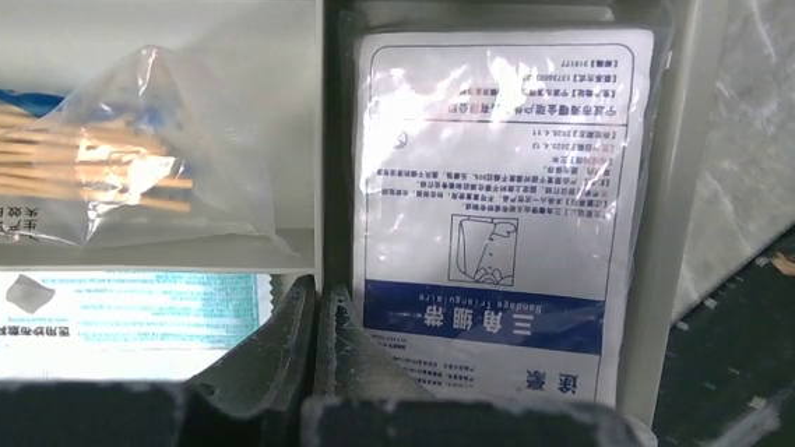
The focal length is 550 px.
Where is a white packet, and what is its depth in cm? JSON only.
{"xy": [498, 154], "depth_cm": 12.7}
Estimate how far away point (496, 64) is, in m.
0.125
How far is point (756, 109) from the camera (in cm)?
32.0
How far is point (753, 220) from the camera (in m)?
0.316
